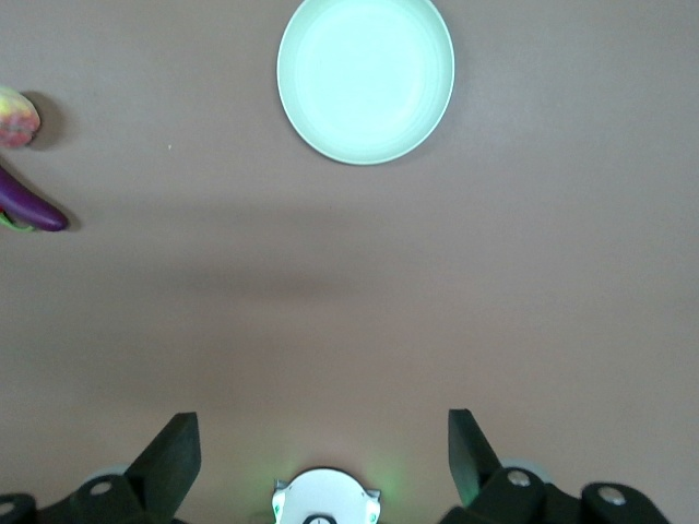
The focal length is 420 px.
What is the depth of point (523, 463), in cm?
70.0
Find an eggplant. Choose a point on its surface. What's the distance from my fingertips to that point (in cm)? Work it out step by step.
Where the fingertips would meet: at (324, 417), depth ≈ 16.4 cm
Eggplant: at (20, 202), depth ≈ 60.0 cm
Ahead = object depth - fingertip depth = 60.0 - 16.4 = 43.6 cm
Right of the fingertips ≈ -46.5 cm
Down from the fingertips ≈ -14.8 cm
Straight-line distance = sqrt(ahead^2 + right^2 + down^2) = sqrt(43.6^2 + (-46.5)^2 + (-14.8)^2) = 65.4 cm
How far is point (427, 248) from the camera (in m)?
0.61
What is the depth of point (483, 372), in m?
0.66
